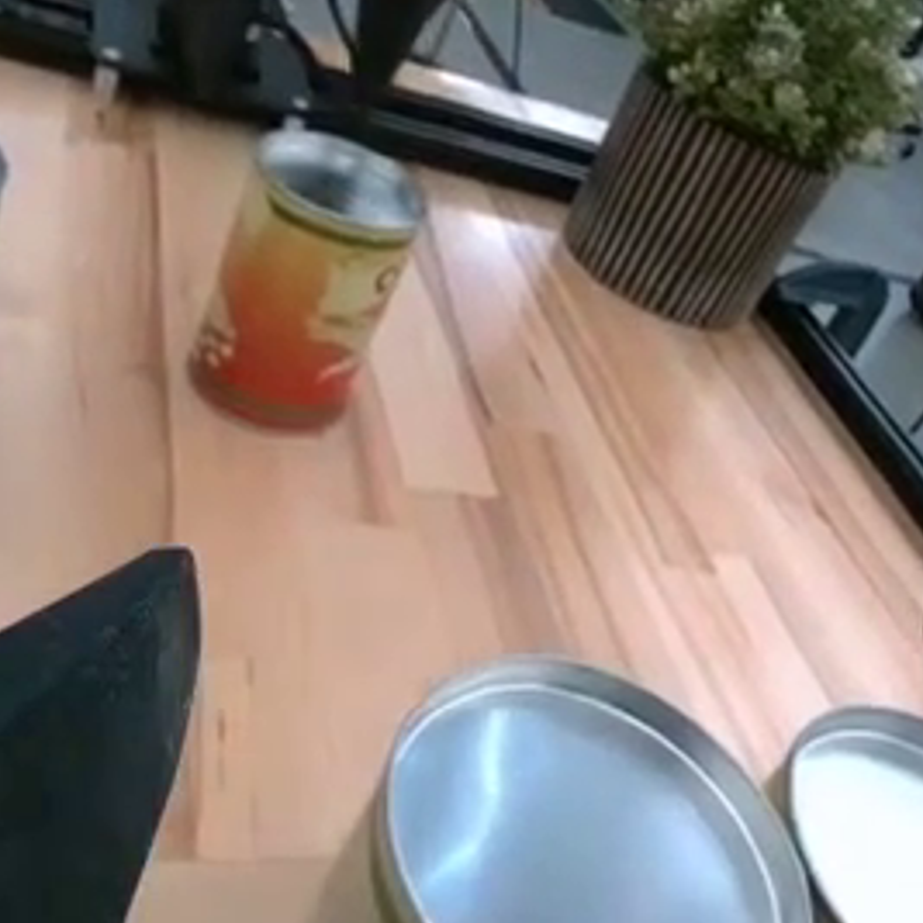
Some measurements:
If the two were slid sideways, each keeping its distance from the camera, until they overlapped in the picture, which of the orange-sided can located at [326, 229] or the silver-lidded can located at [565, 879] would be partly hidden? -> the orange-sided can
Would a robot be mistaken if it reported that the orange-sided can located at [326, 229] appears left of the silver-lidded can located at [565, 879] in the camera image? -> no
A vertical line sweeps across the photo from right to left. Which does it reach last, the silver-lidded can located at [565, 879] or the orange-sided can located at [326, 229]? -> the orange-sided can
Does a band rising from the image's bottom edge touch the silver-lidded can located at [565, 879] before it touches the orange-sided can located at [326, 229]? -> yes
